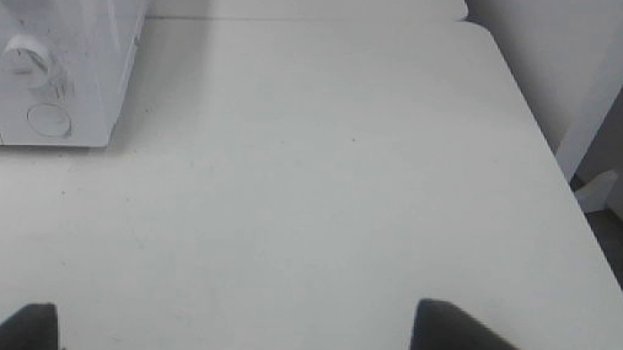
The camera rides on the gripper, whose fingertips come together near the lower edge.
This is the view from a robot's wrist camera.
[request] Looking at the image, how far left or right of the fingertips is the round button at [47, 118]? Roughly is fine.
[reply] left: 0.15 meters
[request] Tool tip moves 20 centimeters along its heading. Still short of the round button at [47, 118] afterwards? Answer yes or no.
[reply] yes
